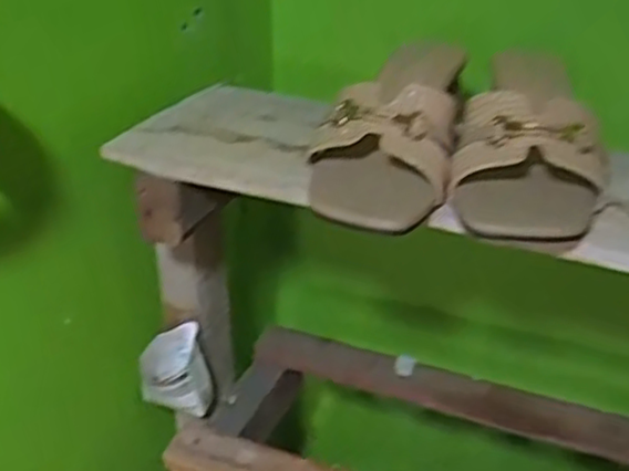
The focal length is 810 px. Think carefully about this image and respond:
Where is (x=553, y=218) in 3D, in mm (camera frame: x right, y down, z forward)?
(147, -11, 493)

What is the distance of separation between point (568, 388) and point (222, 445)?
0.421m

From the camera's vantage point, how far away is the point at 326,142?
0.508 m

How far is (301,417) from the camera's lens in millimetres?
1081

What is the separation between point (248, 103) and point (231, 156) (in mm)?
102

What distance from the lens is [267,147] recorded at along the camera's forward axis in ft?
1.873

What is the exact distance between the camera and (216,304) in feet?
2.341

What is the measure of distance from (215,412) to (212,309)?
110 millimetres

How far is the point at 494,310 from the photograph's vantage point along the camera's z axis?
2.897 ft

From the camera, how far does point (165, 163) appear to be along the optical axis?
1.809ft

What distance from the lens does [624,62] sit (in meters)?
0.739

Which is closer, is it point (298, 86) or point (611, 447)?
point (611, 447)

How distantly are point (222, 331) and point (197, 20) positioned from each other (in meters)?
0.276

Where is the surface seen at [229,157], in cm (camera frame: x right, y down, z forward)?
(-5.8, -5.4, 56.0)

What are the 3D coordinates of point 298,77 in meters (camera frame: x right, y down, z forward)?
(-0.018, -0.182, 0.933)

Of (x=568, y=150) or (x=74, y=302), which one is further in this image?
(x=74, y=302)

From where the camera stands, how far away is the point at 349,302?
94.2 centimetres

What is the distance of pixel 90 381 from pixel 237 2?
0.358m

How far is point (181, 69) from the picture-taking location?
0.698 metres

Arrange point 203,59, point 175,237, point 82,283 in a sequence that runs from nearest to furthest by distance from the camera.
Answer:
point 175,237 → point 82,283 → point 203,59

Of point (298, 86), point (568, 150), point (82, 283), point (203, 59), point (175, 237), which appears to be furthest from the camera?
point (298, 86)

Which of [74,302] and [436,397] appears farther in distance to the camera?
[436,397]

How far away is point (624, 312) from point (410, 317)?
0.820 ft
